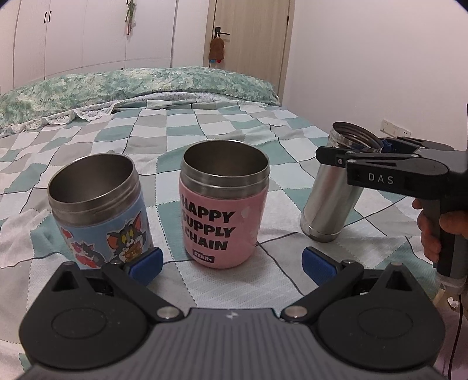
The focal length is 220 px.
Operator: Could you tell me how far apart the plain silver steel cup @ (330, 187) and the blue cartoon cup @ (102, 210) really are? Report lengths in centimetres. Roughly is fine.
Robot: approx. 23 centimetres
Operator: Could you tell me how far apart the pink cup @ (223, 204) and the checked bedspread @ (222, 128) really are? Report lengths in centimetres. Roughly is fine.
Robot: approx. 49 centimetres
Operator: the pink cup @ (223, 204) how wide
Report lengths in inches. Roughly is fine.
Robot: approx. 3 inches
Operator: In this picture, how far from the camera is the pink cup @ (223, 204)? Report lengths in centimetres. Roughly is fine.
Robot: approx. 17 centimetres
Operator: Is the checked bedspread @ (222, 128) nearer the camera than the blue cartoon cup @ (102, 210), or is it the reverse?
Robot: the blue cartoon cup
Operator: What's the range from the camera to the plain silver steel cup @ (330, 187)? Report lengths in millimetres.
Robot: approx. 235 millimetres
